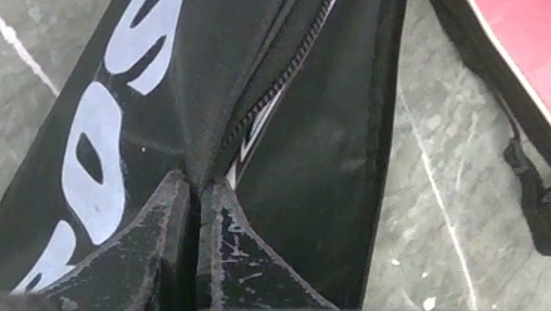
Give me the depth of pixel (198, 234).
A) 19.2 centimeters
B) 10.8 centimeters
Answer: B
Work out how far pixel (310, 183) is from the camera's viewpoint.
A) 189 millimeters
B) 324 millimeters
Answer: B
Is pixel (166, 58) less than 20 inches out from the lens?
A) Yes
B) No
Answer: A
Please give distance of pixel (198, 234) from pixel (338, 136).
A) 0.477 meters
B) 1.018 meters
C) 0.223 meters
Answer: C
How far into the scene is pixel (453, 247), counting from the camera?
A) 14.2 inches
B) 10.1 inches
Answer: A
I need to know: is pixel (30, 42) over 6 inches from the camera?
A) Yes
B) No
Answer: A
